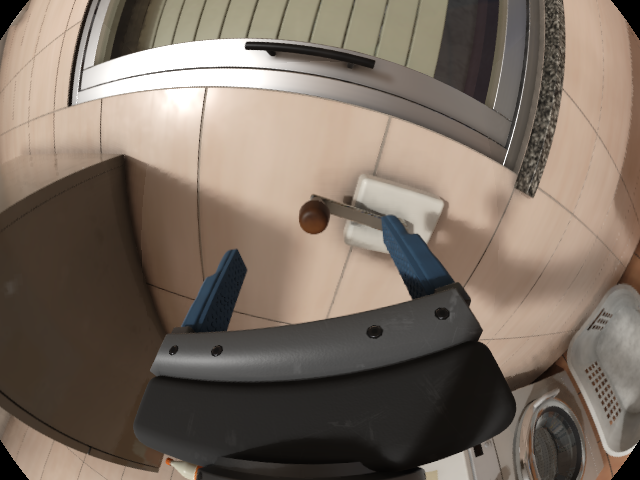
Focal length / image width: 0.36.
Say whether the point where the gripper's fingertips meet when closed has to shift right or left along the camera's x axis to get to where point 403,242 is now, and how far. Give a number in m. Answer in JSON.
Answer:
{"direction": "right", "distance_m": 0.051}

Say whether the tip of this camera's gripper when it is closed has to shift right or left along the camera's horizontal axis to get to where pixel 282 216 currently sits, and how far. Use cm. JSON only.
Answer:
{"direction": "left", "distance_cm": 3.8}

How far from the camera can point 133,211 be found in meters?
0.273

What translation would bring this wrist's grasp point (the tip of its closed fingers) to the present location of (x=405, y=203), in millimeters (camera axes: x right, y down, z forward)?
(96, -42, 70)

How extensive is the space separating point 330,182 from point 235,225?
0.132 metres

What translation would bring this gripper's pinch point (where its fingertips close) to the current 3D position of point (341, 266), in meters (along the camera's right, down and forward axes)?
(0.036, 0.032, 0.148)

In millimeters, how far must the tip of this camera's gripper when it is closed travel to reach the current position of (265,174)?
132

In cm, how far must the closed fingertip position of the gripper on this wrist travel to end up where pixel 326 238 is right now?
12.9

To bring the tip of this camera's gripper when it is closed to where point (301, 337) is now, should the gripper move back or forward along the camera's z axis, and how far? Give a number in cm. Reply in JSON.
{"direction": "back", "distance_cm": 9.1}

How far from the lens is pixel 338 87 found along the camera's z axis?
0.669 feet

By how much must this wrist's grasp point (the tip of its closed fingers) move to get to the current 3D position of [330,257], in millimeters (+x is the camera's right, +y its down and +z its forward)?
(21, 19, 142)

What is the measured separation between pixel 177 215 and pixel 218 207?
71 millimetres

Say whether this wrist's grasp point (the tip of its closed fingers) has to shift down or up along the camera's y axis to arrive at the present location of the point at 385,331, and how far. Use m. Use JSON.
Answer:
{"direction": "down", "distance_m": 0.022}

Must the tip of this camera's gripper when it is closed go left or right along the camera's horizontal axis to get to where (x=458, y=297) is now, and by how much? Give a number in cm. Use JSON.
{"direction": "right", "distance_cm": 5.0}

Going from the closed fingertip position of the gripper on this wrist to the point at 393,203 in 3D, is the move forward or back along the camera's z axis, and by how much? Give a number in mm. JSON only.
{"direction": "forward", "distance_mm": 71}

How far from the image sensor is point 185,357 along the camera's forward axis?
62 mm

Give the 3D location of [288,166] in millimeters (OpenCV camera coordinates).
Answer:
(-35, -81, 240)

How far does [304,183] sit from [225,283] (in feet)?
0.517

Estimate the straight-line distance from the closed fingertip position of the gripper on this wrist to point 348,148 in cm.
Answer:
13.1

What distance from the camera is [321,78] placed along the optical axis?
0.200 metres
